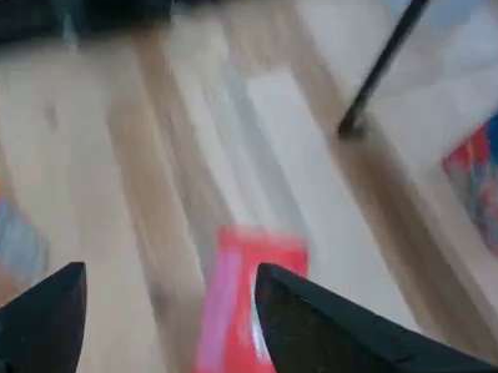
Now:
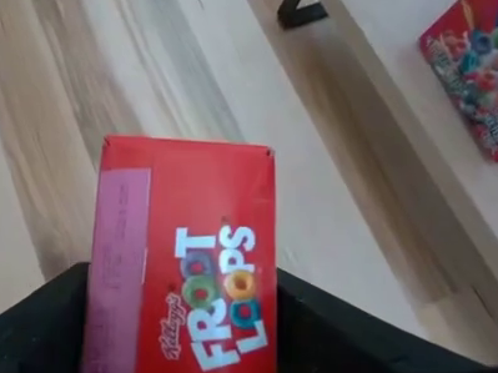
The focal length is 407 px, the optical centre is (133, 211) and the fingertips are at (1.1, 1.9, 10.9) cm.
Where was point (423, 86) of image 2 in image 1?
[443, 196]
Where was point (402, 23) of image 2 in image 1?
[429, 146]
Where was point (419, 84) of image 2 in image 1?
[441, 194]
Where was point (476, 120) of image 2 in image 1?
[483, 225]
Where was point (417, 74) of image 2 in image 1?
[439, 186]
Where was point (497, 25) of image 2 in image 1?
[489, 161]
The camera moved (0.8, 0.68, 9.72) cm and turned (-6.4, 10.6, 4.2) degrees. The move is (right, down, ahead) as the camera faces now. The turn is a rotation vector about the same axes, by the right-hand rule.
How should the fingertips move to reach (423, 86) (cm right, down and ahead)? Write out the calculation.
Match in image 1: (443, 196)
Lens distortion: small
With the camera's turn undone = (443, 196) rotated by (6.4, -10.6, -4.2) degrees = (337, 136)
Shift in x = 337 - 423 = -86 px
Pixels from centre = 337 - 133 = 204 px
Depth = (focal length * move right - pixels from centre * move ahead) / shift = (407 * 0.8 - 204 * 9.72) / (-86) = (325.6 - 1982.88) / (-86) = -1657.28 / (-86) = 19.3 cm
Right of the camera ≈ 14.0 cm
Down from the camera ≈ -6.0 cm
Offset = (right, down, depth) - fingertips = (14.0, -6.0, 19.3) - (1.1, 1.9, 10.9) = (12.9, -7.9, 8.4) cm
Would closing now pinch that exact spot? no
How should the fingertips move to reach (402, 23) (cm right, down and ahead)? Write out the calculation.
Match in image 1: (429, 146)
Lens distortion: small
With the camera's turn undone = (429, 146) rotated by (6.4, -10.6, -4.2) degrees = (326, 90)
Shift in x = 326 - 402 = -76 px
Pixels from centre = 326 - 133 = 193 px
Depth = (focal length * move right - pixels from centre * move ahead) / shift = (407 * 0.8 - 193 * 9.72) / (-76) = (325.6 - 1875.96) / (-76) = -1550.36 / (-76) = 20.4 cm
Right of the camera ≈ 13.7 cm
Down from the camera ≈ -9.6 cm
Offset = (right, down, depth) - fingertips = (13.7, -9.6, 20.4) - (1.1, 1.9, 10.9) = (12.6, -11.5, 9.5) cm
Would closing now pinch that exact spot? no
